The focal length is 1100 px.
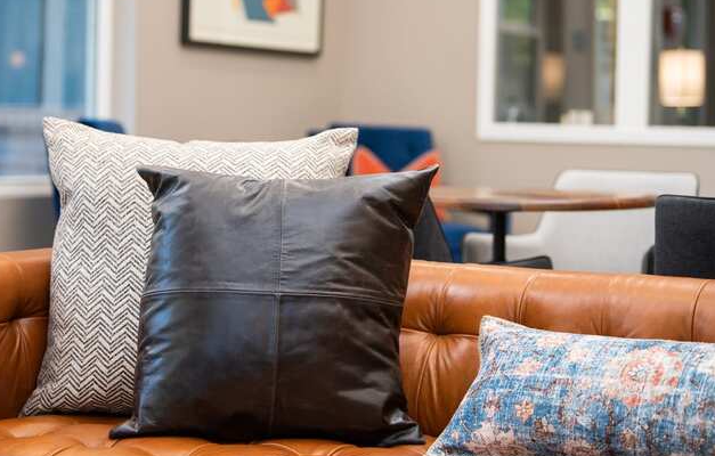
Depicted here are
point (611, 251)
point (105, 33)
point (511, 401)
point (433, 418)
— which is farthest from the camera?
point (105, 33)

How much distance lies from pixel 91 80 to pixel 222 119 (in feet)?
2.52

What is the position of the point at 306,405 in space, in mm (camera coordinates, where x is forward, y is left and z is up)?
(1845, 86, -297)

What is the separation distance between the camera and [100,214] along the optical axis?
82.2 inches

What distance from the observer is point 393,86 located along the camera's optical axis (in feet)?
20.7

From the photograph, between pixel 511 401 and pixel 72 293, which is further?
pixel 72 293

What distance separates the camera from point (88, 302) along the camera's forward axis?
205 centimetres

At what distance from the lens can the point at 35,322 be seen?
2.15 metres

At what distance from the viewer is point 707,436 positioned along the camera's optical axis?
1.50 m

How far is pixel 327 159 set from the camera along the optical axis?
2.14 metres

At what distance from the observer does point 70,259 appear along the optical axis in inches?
82.1

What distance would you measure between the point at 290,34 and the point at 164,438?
434cm

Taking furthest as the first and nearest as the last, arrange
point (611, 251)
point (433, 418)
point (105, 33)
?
point (105, 33)
point (611, 251)
point (433, 418)

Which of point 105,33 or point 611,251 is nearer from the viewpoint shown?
point 611,251

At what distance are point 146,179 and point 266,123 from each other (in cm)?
398

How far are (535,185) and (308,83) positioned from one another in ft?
4.61

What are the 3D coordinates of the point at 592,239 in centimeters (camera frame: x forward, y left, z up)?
(436, -93, -5)

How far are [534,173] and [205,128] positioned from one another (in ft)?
5.70

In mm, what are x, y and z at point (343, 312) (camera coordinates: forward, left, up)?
(1865, 23, -144)

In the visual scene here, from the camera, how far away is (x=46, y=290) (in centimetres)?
217

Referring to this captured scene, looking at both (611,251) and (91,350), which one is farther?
(611,251)

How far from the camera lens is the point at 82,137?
218cm

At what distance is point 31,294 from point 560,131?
4076 millimetres
